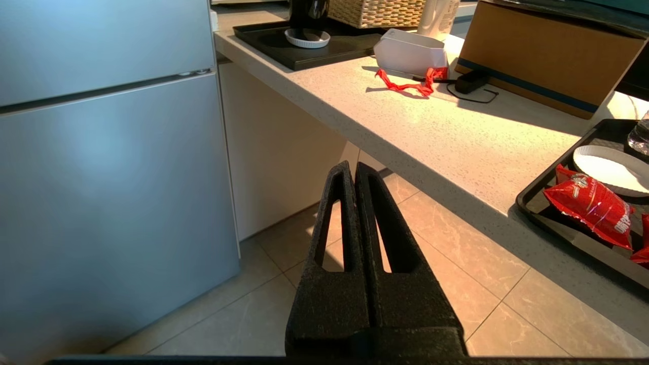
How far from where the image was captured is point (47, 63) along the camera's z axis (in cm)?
52.8

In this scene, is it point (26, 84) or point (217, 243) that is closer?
point (26, 84)

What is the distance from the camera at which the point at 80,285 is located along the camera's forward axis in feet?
2.495

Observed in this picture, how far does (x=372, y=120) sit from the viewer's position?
0.506 m

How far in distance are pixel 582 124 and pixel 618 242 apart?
0.352 meters

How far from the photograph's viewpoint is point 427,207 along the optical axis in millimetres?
1558

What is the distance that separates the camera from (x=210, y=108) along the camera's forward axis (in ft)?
2.489

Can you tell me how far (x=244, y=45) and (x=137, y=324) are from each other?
85.7 centimetres

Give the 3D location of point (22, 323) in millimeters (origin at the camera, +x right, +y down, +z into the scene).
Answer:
(-687, 316, 734)

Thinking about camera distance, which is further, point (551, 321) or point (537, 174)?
point (551, 321)

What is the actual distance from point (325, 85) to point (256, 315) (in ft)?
2.707

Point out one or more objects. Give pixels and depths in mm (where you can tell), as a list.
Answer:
- tray (567,222)
- red packet (591,204): 327 mm

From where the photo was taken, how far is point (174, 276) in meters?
0.971

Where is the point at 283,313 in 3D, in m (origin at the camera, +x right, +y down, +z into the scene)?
(-0.147, 0.435, 1.100)

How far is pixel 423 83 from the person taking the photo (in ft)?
2.101

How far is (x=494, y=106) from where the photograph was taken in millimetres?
589

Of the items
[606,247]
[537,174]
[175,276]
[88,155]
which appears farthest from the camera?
[175,276]

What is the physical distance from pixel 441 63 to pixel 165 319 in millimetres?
1085
